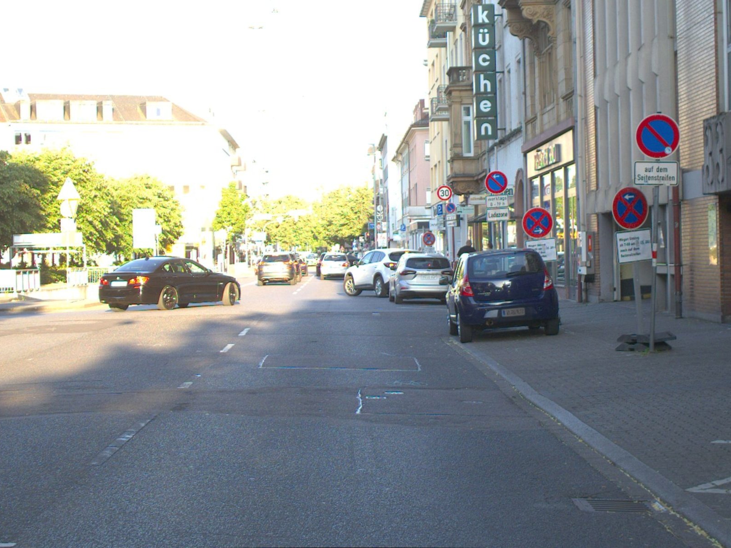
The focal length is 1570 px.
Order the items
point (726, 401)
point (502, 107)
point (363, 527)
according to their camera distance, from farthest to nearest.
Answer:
point (502, 107) → point (726, 401) → point (363, 527)

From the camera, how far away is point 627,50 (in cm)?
3425

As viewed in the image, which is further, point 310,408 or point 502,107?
point 502,107

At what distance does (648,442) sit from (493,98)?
4316 cm

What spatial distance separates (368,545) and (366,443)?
14.5ft

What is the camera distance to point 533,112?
2042 inches

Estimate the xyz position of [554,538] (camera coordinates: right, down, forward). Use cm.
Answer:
(105, 146, 873)

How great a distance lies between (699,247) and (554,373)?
8917 mm

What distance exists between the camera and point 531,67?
5180 centimetres

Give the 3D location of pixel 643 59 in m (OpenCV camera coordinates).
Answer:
(5.61, -4.31, 31.69)

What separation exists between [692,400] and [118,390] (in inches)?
251

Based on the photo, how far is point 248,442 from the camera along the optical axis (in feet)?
41.6

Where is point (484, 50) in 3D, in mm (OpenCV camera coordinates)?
(5187, -9668, 68076)

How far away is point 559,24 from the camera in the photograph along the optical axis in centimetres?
4262

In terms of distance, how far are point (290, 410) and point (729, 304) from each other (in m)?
12.3

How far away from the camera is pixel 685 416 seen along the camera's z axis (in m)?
14.2

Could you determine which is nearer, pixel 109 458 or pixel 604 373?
pixel 109 458

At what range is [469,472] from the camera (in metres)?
11.2

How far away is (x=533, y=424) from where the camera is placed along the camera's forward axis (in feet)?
47.4

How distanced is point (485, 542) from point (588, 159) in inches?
1251

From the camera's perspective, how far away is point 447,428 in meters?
14.1

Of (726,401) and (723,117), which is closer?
(726,401)

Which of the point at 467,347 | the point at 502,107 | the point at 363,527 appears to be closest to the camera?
the point at 363,527
